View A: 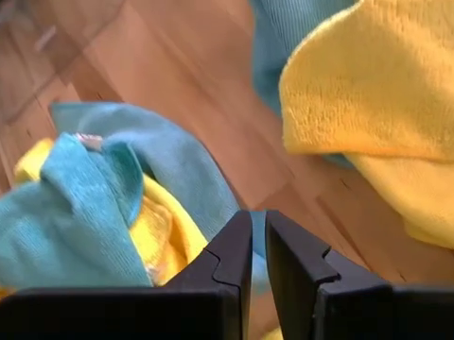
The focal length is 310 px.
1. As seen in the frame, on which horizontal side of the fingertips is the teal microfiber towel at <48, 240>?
left
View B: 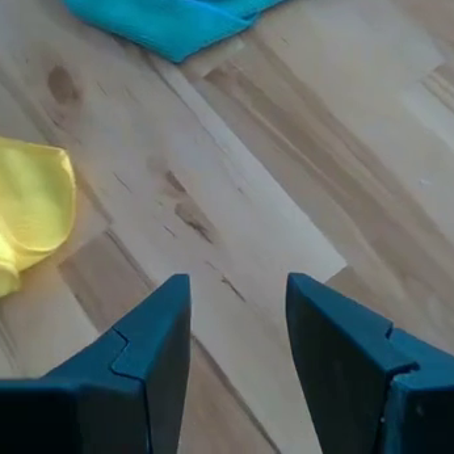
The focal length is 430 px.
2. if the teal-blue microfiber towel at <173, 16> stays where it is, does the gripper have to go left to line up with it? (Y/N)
Y
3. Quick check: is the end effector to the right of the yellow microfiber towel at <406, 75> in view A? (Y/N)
N
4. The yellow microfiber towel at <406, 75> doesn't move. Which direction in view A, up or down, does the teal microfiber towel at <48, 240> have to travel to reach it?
up
